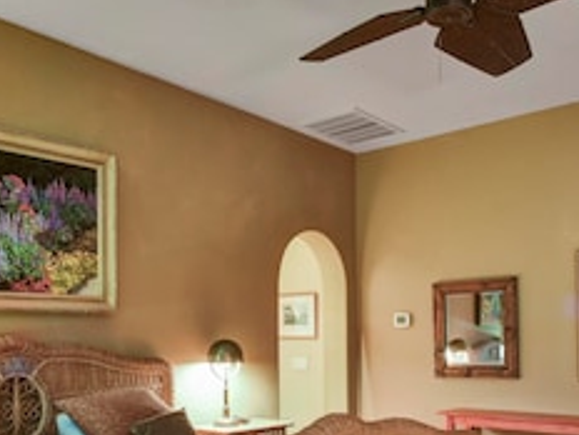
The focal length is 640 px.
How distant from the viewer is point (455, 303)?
523 cm

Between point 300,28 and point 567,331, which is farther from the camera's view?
point 567,331

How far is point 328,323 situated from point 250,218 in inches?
57.1

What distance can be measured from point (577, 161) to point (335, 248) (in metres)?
2.08

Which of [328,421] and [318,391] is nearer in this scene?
[328,421]

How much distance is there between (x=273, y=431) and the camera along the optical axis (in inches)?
166

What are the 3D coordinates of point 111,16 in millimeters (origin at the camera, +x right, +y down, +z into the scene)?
(-939, -1010, 3694)

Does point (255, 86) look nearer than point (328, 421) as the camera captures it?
No

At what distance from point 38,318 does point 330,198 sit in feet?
9.56

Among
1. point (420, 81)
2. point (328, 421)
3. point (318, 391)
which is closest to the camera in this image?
point (328, 421)

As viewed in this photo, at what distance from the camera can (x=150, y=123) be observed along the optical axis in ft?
14.4

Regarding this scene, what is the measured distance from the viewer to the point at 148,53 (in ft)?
13.5

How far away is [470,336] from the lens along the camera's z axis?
5105 millimetres

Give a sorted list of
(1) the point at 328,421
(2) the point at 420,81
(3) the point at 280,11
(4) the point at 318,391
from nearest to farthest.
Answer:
(1) the point at 328,421 < (3) the point at 280,11 < (2) the point at 420,81 < (4) the point at 318,391

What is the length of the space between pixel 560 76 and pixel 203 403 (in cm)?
324

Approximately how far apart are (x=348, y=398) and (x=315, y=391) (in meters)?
0.64

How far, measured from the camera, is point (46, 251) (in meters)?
3.67

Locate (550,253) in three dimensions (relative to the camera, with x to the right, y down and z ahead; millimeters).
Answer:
(1968, 305, 4808)

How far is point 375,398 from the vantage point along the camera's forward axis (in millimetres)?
5631

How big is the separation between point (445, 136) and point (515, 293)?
1.47m

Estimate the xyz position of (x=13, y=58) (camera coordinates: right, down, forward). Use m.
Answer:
(-1.50, -0.81, 3.78)

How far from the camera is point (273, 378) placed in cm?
488

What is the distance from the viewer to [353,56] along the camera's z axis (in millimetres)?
4113
